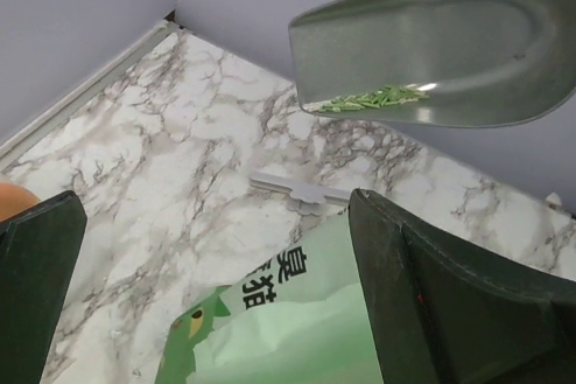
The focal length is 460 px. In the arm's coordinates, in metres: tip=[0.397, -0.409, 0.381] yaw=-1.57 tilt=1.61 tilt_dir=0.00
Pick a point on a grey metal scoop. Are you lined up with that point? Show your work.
Grey metal scoop: pixel (493, 32)
Going straight down, the gripper lands at: (199, 362)
Offset right in the image: about 0.130 m
Offset up in the image: about 0.097 m
Image right, in the arm's axes = (cos(yaw), sin(yaw)) = (cos(-1.57), sin(-1.57)) = (0.001, -1.000)
Image up, in the arm's axes = (-sin(yaw), cos(yaw)) = (1.000, 0.001)
Move = offset right * image right + offset up * image up = 0.130 * (0.001, -1.000) + 0.097 * (1.000, 0.001) = (0.097, -0.130) m
New position = tip + move = (0.397, -0.409) + (0.097, -0.130) = (0.494, -0.539) m
Length of the move = sqrt(0.097^2 + (-0.130)^2) = 0.162 m
Lined up (within 0.02 m)? 0.162 >= 0.02, so no
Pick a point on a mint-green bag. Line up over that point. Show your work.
Mint-green bag: pixel (278, 344)
Going straight down, the gripper lands at: (199, 362)
Offset right in the image: about 0.045 m
Offset up in the image: about 0.004 m
Image right, in the arm's axes = (cos(yaw), sin(yaw)) = (cos(-1.57), sin(-1.57)) = (0.001, -1.000)
Image up, in the arm's axes = (-sin(yaw), cos(yaw)) = (1.000, 0.001)
Move = offset right * image right + offset up * image up = 0.045 * (0.001, -1.000) + 0.004 * (1.000, 0.001) = (0.004, -0.045) m
New position = tip + move = (0.397, -0.409) + (0.004, -0.045) = (0.401, -0.454) m
Length of the move = sqrt(0.004^2 + (-0.045)^2) = 0.045 m
Lined up before moving (within 0.02 m)? 0.045 >= 0.02, so no
